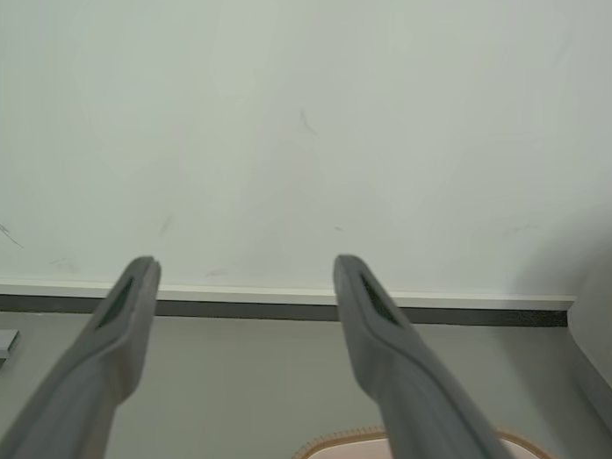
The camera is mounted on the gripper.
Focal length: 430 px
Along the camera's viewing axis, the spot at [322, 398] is 26.1 inches out.
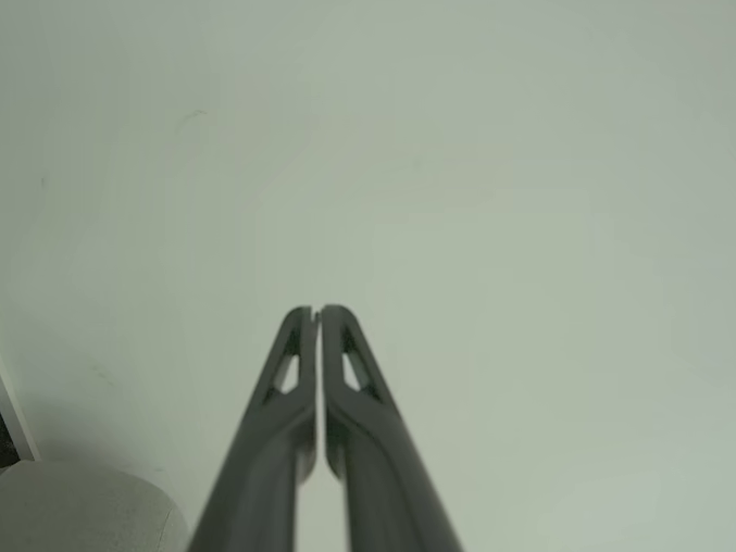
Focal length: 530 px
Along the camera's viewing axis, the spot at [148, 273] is 24.5 inches out.
